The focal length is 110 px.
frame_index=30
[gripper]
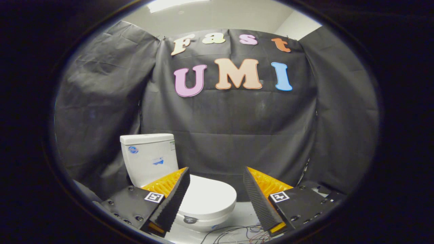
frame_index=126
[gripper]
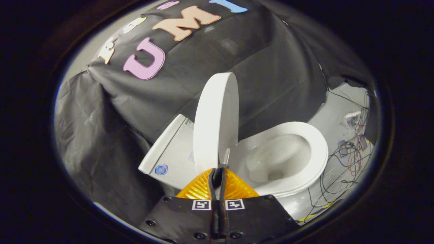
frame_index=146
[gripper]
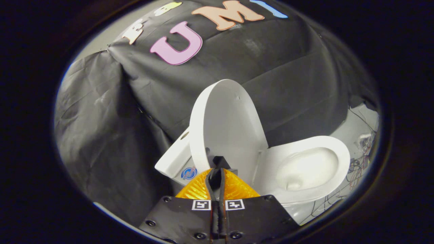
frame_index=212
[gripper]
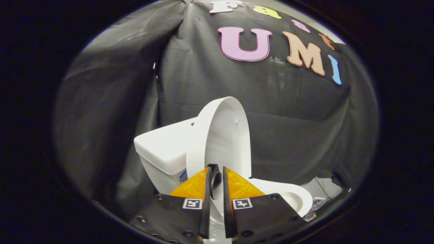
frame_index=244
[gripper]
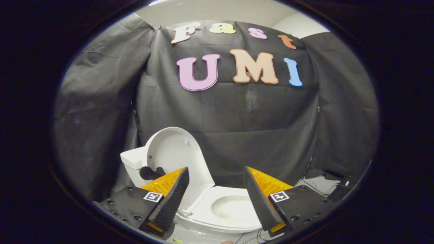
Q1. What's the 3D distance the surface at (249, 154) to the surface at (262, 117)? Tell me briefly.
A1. approx 12.2 inches

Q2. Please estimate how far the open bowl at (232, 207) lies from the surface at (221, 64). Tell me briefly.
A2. Roughly 37.8 inches.

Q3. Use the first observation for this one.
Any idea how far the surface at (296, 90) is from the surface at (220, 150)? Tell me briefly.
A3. I'd say 33.4 inches.

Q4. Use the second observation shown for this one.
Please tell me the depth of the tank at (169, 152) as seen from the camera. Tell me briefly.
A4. It's 14.4 inches away.

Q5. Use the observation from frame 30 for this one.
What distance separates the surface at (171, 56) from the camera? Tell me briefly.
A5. Estimated at 34.0 inches.

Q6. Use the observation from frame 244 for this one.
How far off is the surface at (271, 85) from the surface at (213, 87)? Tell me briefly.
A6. ~16.5 inches

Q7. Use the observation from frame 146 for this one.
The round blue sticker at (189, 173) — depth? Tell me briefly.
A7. 10.7 inches, roughly.

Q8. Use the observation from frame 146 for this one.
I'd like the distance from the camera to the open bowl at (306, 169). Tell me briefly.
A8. Depth: 13.0 inches.

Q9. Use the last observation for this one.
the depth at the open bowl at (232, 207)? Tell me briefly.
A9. It's about 15.1 inches away.

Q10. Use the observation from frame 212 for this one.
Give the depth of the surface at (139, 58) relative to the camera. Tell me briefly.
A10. Looks like 12.5 inches.

